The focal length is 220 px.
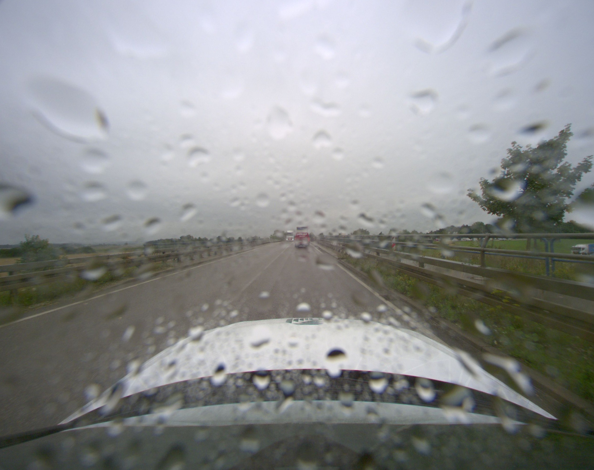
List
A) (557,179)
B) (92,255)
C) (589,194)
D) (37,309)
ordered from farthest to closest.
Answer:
(557,179), (589,194), (92,255), (37,309)

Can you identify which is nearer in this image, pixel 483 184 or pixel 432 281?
pixel 432 281

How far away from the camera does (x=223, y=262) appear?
42.3 ft

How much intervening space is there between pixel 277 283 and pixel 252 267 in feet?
13.5

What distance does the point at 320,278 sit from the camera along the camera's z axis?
7.58 m

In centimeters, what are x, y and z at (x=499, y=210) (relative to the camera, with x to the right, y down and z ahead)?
(1040, -121, 1164)

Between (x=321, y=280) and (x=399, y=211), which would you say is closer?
(x=321, y=280)

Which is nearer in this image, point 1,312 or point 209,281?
point 1,312

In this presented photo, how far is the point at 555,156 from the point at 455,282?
39.0 feet

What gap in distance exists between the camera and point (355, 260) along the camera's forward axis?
1031 centimetres

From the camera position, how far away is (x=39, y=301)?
530 cm

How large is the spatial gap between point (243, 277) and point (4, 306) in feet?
17.5

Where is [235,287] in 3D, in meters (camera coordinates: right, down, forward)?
(-1.90, 1.55, 6.45)

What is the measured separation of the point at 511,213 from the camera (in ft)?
36.3

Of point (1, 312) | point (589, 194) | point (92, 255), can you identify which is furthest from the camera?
point (589, 194)

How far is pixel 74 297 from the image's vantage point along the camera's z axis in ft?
18.8

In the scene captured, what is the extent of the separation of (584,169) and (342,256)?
1136 cm

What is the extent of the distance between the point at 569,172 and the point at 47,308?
62.9 feet

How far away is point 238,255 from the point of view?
59.1ft

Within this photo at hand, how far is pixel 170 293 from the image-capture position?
232 inches

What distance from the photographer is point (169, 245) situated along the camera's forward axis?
1289cm

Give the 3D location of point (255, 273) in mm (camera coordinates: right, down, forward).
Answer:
(-1810, 1578, 8846)

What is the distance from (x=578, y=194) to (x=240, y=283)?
1468cm
